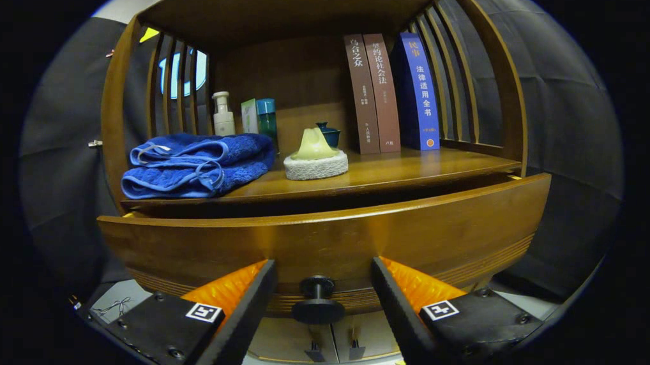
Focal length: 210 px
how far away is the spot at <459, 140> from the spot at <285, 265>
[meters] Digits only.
0.363

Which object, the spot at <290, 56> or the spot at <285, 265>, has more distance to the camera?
spot at <290, 56>

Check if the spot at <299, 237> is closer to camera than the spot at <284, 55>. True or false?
true

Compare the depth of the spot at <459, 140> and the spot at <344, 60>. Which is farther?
spot at <344, 60>

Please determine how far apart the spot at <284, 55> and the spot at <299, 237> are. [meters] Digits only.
0.541

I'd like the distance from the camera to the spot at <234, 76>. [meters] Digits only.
0.461

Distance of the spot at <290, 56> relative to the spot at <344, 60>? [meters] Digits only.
0.144

